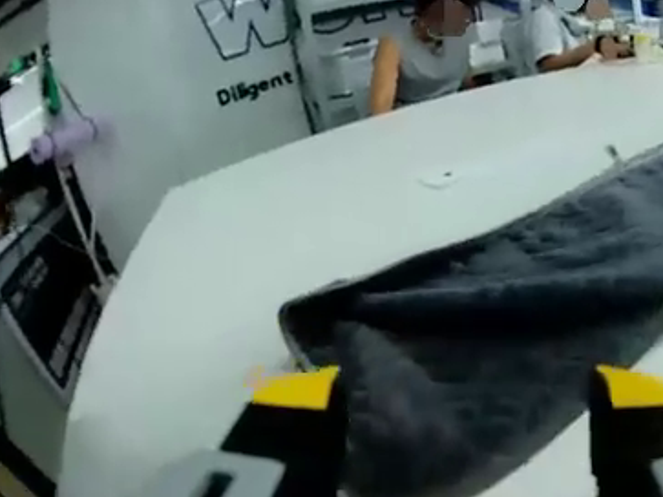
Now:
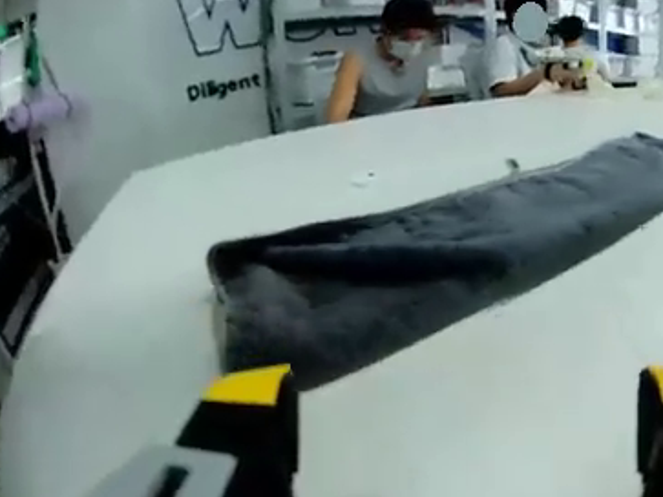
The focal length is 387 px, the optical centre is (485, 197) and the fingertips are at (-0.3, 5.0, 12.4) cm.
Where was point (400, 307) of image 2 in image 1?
[565, 371]
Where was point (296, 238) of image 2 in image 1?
[395, 278]
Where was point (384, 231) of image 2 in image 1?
[500, 254]
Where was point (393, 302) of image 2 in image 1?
[551, 364]
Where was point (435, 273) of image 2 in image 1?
[588, 315]
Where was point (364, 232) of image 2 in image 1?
[477, 259]
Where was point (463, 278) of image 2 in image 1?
[623, 319]
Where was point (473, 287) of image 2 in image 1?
[641, 329]
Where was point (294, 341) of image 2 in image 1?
[434, 442]
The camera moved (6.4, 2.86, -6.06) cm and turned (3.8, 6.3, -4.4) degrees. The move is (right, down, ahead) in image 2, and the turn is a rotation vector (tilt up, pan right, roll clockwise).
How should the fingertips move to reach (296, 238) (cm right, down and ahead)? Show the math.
In image 1: (395, 278)
Lens distortion: large, but it mostly cancels out here
Corrected for the turn = (395, 278) rotated by (-3.8, -6.3, 4.4) degrees = (340, 299)
Shift in y = 299 − 238 = 61 px
Pixels from centre = 299 − 197 = 102 px
Depth = (focal length × move down − pixels from centre × move ahead) / shift = (387 × 2.86 − 102 × (-6.06)) / 61 = (1106.82 − (-618.12)) / 61 = 1724.94 / 61 = 28.3 cm
Right of the camera ≈ -15.1 cm
Down from the camera ≈ 3.3 cm
Offset = (right, down, depth) − fingertips = (-15.1, 3.3, 28.3) − (-0.3, 5.0, 12.4) = (-14.8, -1.7, 15.9) cm
Between the fingers? no
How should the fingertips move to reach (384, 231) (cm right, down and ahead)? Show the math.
In image 1: (500, 254)
Lens distortion: small
Corrected for the turn = (500, 254) rotated by (-3.8, -6.3, 4.4) degrees = (452, 280)
Shift in x = 452 − 384 = 68 px
Pixels from centre = 452 − 485 = -33 px
Depth = (focal length × move right − pixels from centre × move ahead) / shift = (387 × 6.4 − (-33) × (-6.06)) / 68 = (2476.8 − 199.98) / 68 = 2276.82 / 68 = 33.5 cm
Right of the camera ≈ -9.0 cm
Down from the camera ≈ 3.0 cm
Offset = (right, down, depth) − fingertips = (-9.0, 3.0, 33.5) − (-0.3, 5.0, 12.4) = (-8.7, -2.0, 21.1) cm
Between the fingers? no
